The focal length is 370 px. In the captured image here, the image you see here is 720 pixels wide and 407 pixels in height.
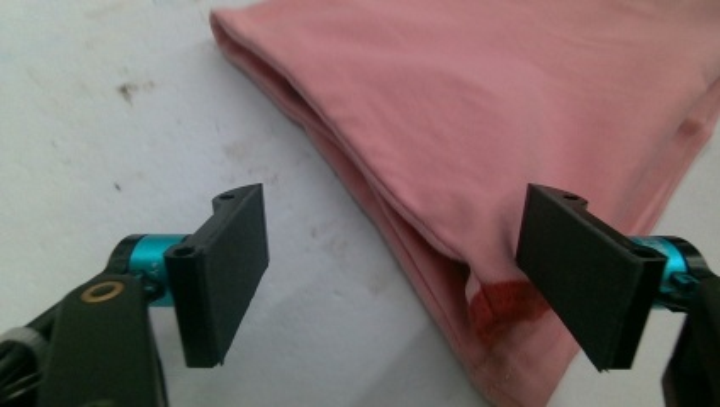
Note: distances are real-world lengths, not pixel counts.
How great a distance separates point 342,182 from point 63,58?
0.12 meters

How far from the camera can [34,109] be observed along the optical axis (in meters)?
0.13

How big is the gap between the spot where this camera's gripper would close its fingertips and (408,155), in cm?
2.3

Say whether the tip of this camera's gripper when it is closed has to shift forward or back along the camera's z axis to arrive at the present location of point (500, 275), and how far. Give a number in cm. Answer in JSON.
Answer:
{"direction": "back", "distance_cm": 2.0}

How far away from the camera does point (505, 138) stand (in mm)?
124

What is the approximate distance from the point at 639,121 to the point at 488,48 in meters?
0.07

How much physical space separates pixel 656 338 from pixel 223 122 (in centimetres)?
17.1

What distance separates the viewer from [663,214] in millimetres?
153

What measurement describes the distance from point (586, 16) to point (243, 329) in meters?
0.24

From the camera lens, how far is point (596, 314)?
0.233 feet

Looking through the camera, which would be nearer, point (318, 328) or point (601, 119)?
point (318, 328)

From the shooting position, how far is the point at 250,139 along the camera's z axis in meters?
0.14

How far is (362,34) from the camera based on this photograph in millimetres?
144

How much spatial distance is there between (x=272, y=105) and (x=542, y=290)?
0.382ft

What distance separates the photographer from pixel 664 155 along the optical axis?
16.3 cm

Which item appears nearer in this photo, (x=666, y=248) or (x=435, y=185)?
(x=666, y=248)

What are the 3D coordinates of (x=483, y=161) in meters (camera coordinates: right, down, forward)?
(0.038, -0.013, 0.113)

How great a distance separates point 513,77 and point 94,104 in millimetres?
169

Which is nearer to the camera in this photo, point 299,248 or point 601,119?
point 299,248

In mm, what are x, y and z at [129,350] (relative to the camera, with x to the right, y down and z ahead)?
(-31, 20, 49)

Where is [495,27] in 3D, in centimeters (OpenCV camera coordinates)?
(6.8, -8.8, 18.4)

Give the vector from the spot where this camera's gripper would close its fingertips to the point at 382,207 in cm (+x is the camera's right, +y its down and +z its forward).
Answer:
(-0.3, -0.6, -0.5)

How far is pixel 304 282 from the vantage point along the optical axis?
11.5cm

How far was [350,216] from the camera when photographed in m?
0.13

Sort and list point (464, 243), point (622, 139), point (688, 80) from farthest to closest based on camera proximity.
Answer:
point (688, 80) > point (622, 139) > point (464, 243)

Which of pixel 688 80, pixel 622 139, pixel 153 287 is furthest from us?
pixel 688 80

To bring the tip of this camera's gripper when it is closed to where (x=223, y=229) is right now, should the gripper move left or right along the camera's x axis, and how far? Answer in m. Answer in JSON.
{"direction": "left", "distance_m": 0.036}
